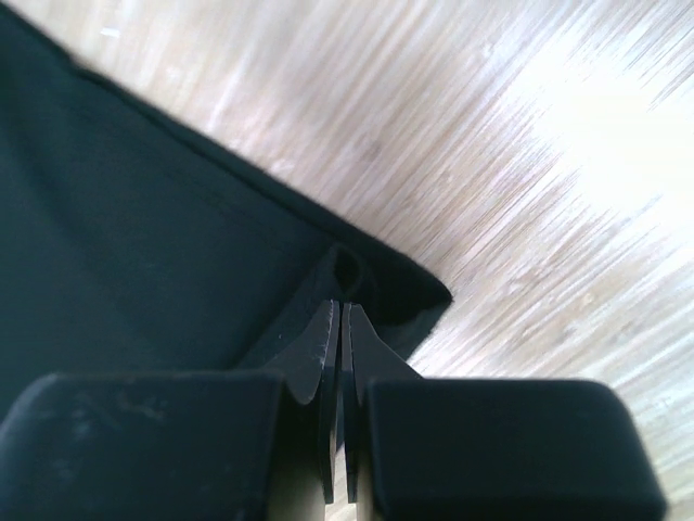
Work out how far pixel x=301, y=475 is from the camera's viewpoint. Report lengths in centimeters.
5.7 cm
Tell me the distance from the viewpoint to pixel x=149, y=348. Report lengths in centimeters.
27.5 cm
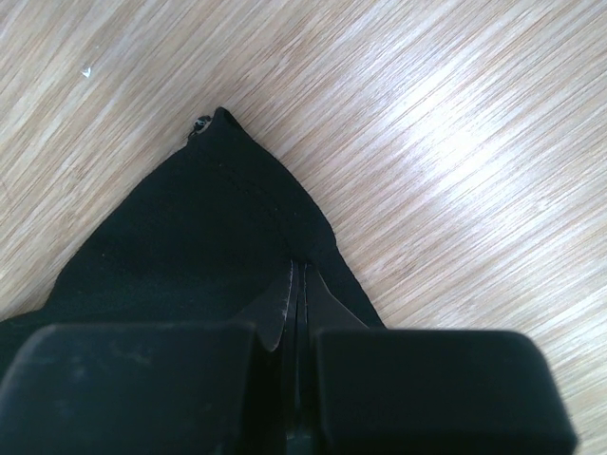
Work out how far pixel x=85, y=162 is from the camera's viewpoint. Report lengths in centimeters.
14.5 cm
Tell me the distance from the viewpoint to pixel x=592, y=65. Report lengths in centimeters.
12.8 cm
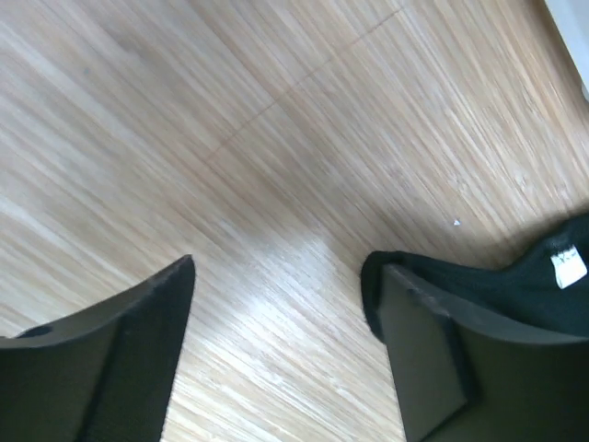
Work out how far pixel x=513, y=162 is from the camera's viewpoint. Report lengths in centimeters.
18.4 cm
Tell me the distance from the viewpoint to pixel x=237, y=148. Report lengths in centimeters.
15.3 cm
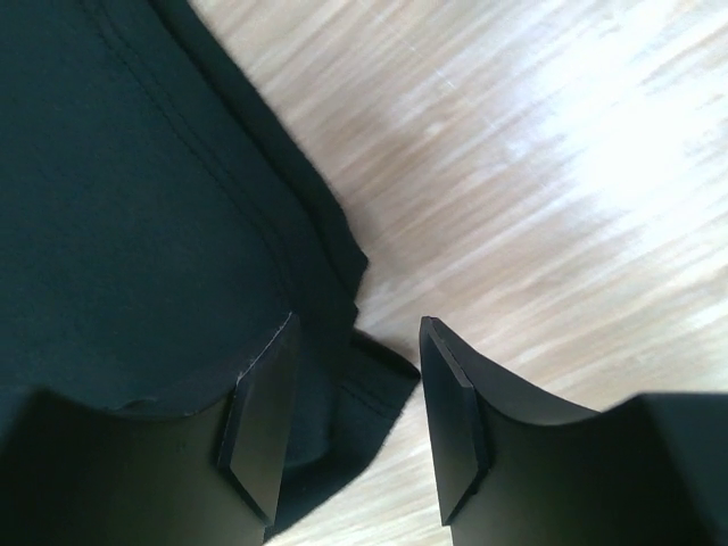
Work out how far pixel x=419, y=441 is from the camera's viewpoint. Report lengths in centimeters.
19.2 cm
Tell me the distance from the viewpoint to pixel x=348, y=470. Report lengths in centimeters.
19.5 cm
